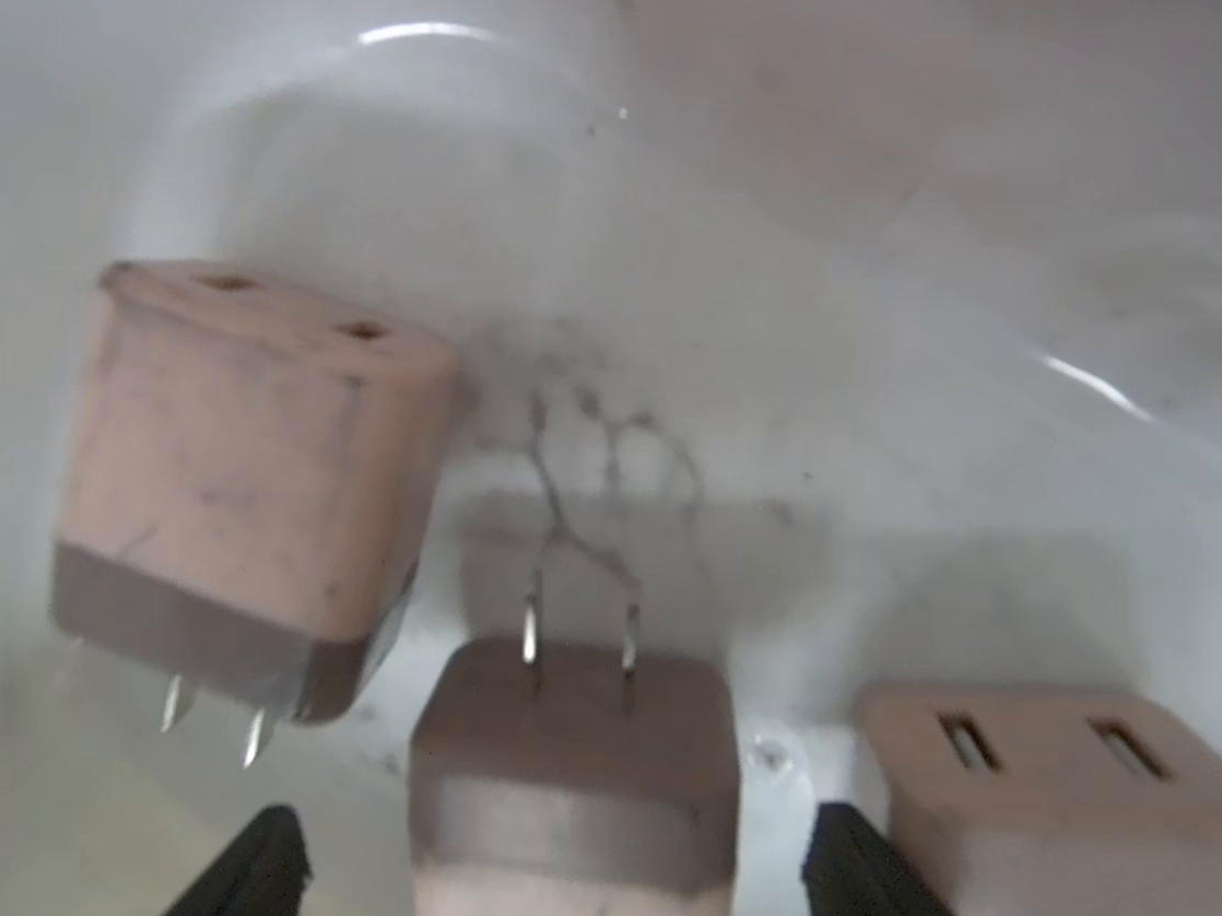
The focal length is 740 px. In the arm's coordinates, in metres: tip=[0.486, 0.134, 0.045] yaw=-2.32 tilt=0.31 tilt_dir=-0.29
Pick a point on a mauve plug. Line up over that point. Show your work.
Mauve plug: at (565, 868)
Where the gripper would land: (562, 861)
Offset right in the picture ~ 0.001 m
Offset up in the picture ~ 0.005 m
Picture right, in the arm's axes = (cos(yaw), sin(yaw)) = (cos(-2.32), sin(-2.32)) = (-0.681, -0.732)
Picture up, in the arm's axes = (-sin(yaw), cos(yaw)) = (0.732, -0.681)
Move = offset right * picture right + offset up * picture up = 0.001 * (-0.681, -0.732) + 0.005 * (0.732, -0.681) = (0.003, -0.004) m
New position = tip + move = (0.486, 0.134) + (0.003, -0.004) = (0.489, 0.130) m
Length of the move = sqrt(0.003**2 + (-0.004)**2) = 0.005 m
Lined up to begin with (within 0.02 m)? 0.005 < 0.02, so yes
